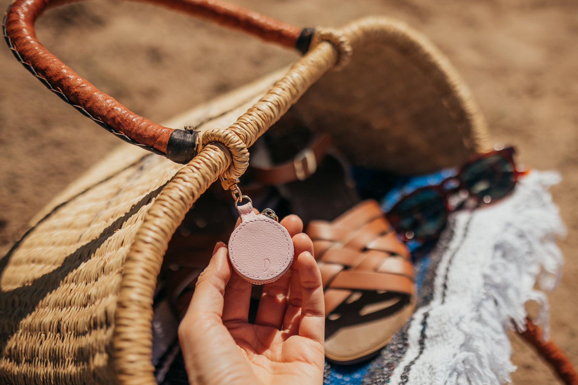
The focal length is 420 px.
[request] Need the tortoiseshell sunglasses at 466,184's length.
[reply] About 0.141m.
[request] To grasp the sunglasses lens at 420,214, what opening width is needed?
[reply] Just about 0.047m.
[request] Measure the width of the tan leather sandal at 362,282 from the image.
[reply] The tan leather sandal at 362,282: about 0.077m.
